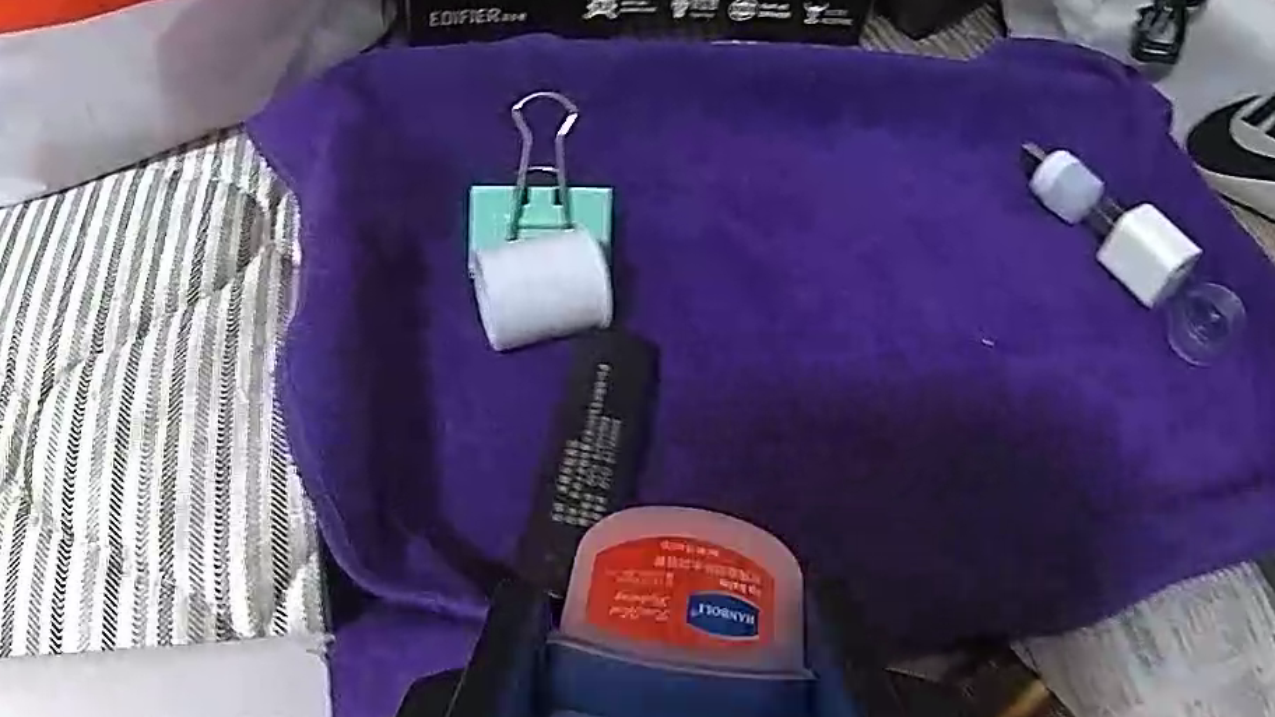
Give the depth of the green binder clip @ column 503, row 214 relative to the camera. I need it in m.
0.242 m.
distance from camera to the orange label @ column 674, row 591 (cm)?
11.3 cm.
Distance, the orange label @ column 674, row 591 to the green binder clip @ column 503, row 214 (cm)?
15.8 cm.
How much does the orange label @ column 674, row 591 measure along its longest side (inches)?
1.0 in.
